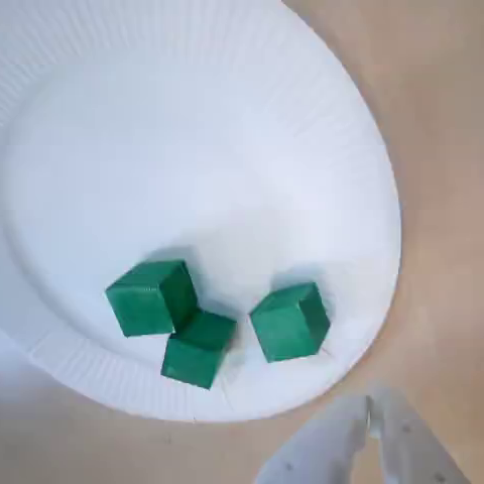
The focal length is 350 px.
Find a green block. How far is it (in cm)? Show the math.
Pixel: (290, 322)
Edges: (257, 336), (325, 312)
Apparent size = √((325 − 257)² + (336 − 312)²) = 72 px
True size ≈ 3.0 cm
Depth = focal length × true size / apparent size = 350 × 3.0 / 72 = 14.6 cm
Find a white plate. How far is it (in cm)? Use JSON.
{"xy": [199, 131], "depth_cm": 13.5}
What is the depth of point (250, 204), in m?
0.143
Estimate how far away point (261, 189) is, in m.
0.140
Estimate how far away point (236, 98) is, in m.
0.128
